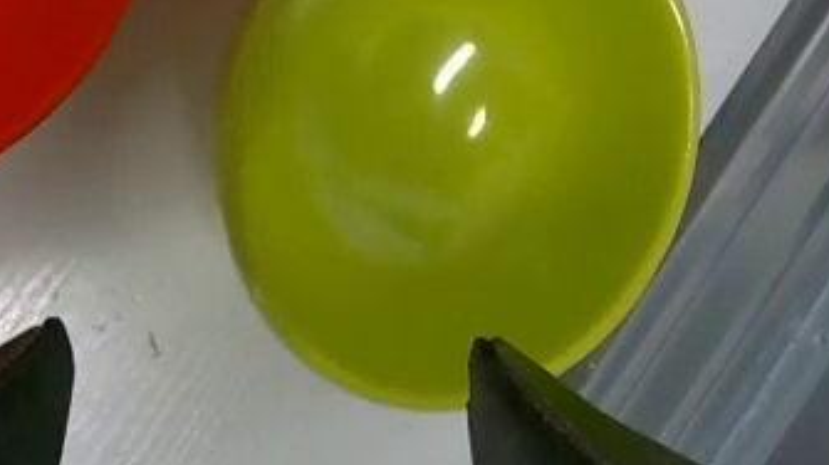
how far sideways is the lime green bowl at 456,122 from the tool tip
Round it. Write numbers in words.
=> four centimetres to the right
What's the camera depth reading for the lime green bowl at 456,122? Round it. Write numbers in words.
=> twenty-three centimetres
